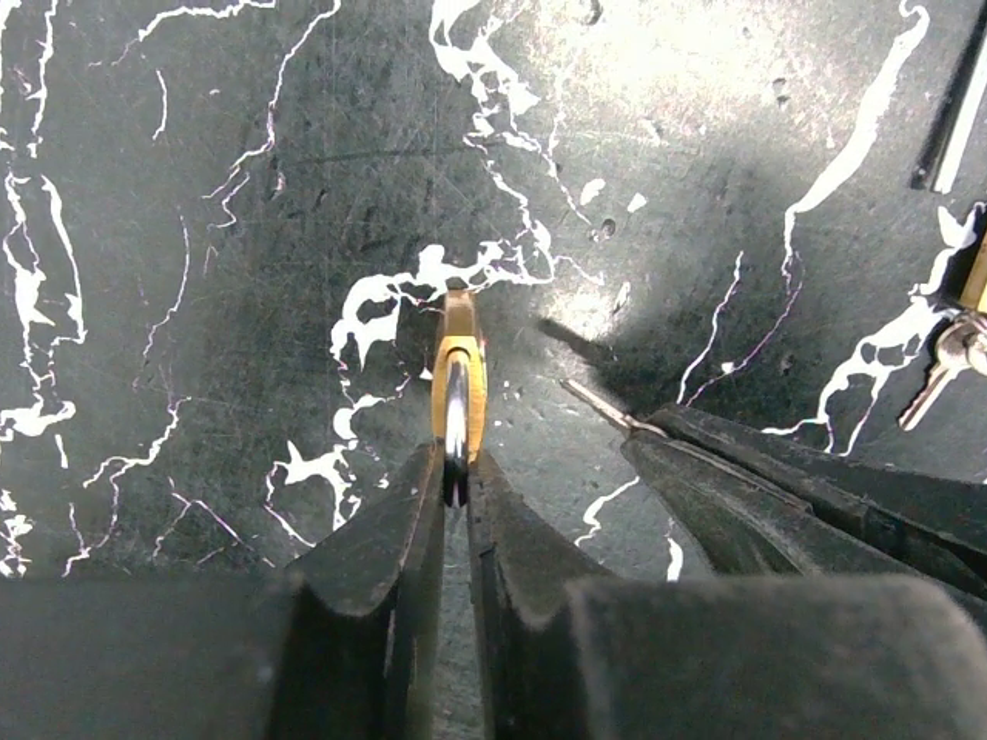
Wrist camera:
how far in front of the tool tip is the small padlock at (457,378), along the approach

Around 1.2 centimeters forward.

